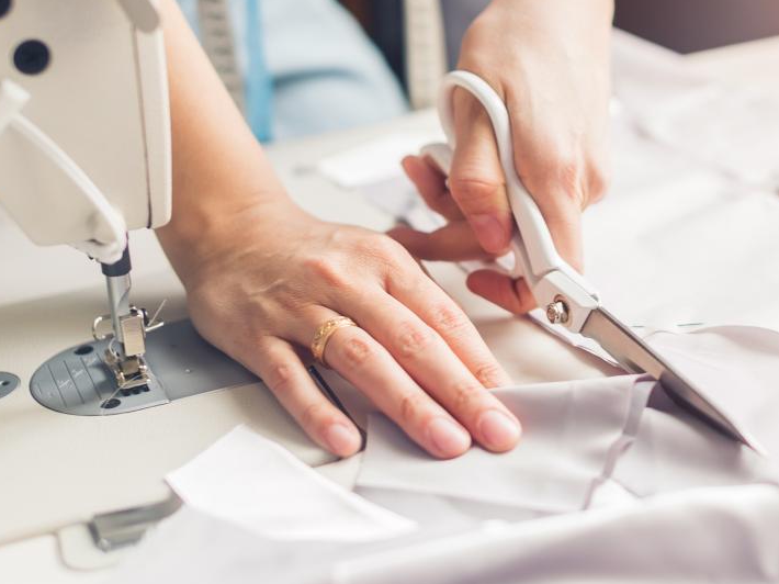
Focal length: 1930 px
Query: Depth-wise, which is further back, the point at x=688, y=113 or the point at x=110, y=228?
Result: The point at x=688, y=113
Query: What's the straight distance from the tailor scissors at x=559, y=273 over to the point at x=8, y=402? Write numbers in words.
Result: Twenty-three centimetres
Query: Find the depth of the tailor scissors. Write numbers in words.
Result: Eighty centimetres
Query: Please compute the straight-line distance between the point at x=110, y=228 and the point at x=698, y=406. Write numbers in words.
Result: Twenty-four centimetres
